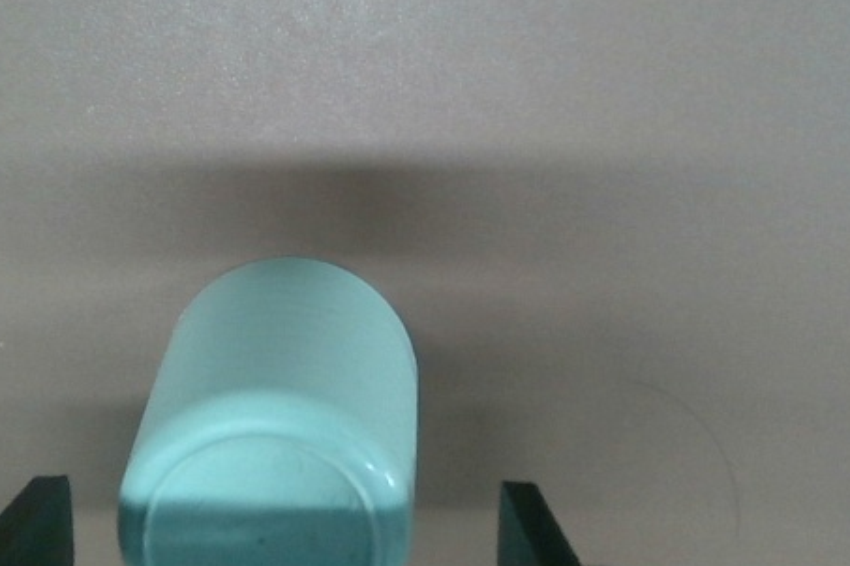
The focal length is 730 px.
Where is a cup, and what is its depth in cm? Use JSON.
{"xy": [276, 512], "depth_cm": 13.7}
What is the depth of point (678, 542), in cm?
22.2
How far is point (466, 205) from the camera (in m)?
0.20
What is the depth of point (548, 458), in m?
0.22
